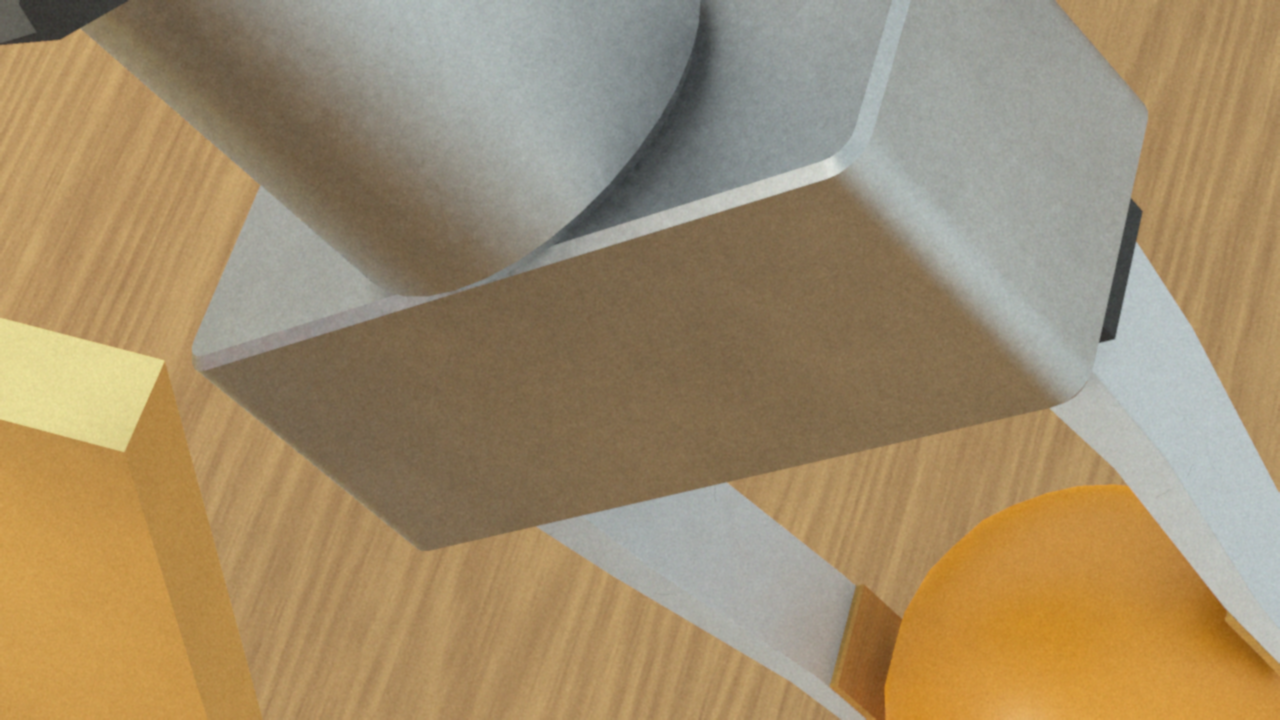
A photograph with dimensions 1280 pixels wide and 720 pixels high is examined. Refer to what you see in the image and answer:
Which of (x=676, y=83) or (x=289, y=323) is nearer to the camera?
(x=676, y=83)

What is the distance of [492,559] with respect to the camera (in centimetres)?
166.5

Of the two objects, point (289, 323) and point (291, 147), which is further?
point (289, 323)

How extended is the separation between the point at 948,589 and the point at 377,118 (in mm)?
157

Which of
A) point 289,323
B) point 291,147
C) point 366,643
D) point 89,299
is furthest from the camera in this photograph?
point 89,299

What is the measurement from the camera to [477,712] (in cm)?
161.7

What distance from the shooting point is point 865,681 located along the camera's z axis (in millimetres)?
524

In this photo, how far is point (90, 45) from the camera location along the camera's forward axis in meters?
1.85

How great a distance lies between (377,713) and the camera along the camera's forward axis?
5.305 feet

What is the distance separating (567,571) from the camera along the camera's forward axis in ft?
5.45

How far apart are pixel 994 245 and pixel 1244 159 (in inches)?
57.20

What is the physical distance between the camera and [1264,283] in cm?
175.8

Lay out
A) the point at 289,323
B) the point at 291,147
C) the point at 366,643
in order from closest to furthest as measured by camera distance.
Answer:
the point at 291,147
the point at 289,323
the point at 366,643

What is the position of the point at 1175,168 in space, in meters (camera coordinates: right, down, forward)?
(0.324, -0.116, 1.801)

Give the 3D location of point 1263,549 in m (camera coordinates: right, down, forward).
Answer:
(0.097, 0.030, 0.465)

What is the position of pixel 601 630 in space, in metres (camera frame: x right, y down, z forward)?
(-0.021, 0.149, 1.642)

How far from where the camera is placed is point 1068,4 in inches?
73.44

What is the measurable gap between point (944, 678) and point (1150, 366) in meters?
0.08

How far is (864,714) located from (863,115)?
175mm

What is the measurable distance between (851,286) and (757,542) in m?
0.13

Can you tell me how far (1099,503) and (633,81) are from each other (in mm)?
139

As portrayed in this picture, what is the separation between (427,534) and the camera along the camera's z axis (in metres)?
0.48

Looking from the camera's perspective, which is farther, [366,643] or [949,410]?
[366,643]
